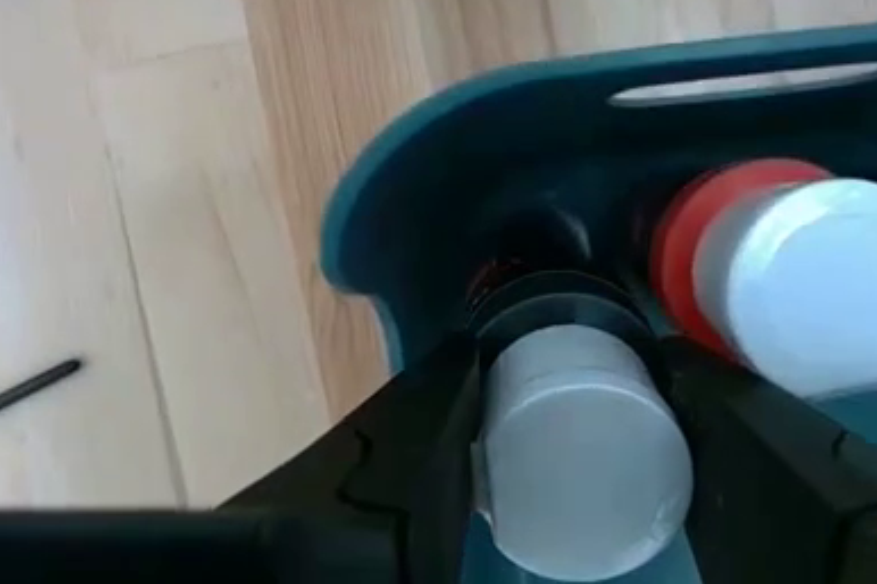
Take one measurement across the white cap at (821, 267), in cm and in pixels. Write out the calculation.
Real span ~ 2.3 cm
Edge pixels: (807, 185), (844, 391)
Span in the image = sqrt((844 - 807)**2 + (391 - 185)**2) = 209 px
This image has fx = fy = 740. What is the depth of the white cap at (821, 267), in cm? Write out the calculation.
Distance from the camera = focal length * real span / span in the image = 740 * 2.3 / 209 = 8.1 cm
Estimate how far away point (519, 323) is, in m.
0.102
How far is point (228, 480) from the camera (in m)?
0.198
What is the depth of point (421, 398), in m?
0.082
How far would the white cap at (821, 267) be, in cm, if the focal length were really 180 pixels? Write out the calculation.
Distance from the camera = focal length * real span / span in the image = 180 * 2.3 / 209 = 2.0 cm
